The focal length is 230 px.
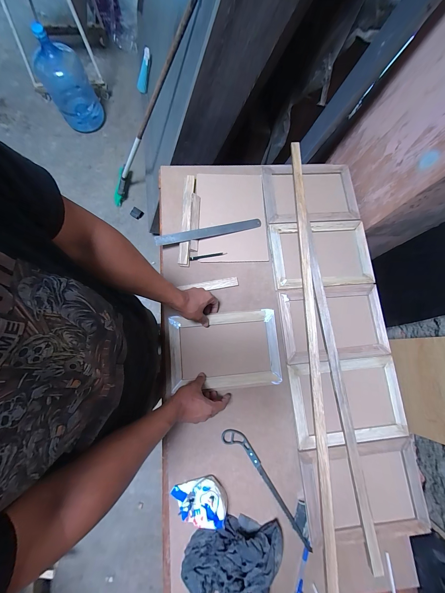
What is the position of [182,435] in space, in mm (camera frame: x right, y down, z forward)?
(-103, 361, 592)

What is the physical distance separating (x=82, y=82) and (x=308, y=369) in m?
2.101

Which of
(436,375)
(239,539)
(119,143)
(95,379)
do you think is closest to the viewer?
(95,379)

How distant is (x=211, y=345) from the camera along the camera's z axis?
0.642 metres

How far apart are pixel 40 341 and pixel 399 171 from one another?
86.3cm

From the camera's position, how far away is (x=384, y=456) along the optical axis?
58.9 centimetres

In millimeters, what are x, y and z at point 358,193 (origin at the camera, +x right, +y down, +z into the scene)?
(460, -347, 771)

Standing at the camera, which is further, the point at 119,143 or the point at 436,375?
the point at 119,143

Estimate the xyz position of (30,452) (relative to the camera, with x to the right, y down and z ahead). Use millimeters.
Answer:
(-200, 163, 238)

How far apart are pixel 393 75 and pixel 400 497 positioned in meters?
1.160

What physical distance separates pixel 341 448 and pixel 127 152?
1913 millimetres

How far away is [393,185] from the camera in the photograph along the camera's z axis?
0.641 m

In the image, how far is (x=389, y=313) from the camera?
86.6 cm

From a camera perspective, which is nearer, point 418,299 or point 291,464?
point 291,464

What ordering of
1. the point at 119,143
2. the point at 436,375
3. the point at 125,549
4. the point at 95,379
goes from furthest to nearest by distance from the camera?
1. the point at 119,143
2. the point at 125,549
3. the point at 436,375
4. the point at 95,379

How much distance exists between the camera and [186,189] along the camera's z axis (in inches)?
27.78

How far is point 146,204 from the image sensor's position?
149.9 centimetres

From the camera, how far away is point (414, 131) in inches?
22.91

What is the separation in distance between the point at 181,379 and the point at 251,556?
40.6 cm

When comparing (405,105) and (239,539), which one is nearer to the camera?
(239,539)

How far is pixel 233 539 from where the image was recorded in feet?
1.710

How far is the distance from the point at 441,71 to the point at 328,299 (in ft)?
1.894

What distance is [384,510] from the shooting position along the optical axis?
1.839ft
